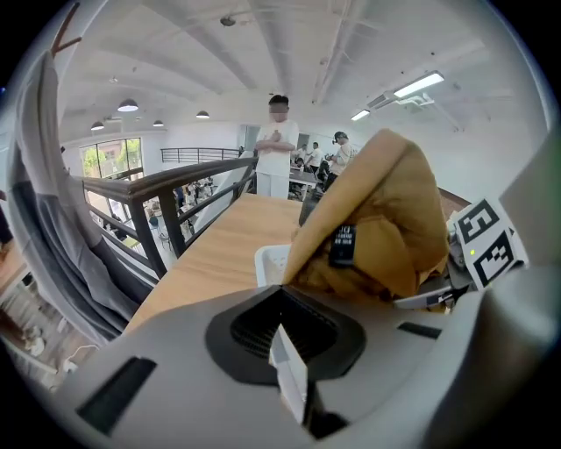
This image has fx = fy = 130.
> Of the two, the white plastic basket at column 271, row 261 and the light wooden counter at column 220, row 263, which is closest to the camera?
the white plastic basket
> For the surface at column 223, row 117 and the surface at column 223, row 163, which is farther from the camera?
the surface at column 223, row 117
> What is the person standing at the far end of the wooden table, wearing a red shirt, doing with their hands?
The shirt is white; their hands are held together in front.
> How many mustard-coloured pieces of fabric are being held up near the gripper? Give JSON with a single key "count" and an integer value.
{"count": 1}
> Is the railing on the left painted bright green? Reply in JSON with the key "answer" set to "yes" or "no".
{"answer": "no"}
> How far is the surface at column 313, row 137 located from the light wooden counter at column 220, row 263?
roughly 613.6 cm
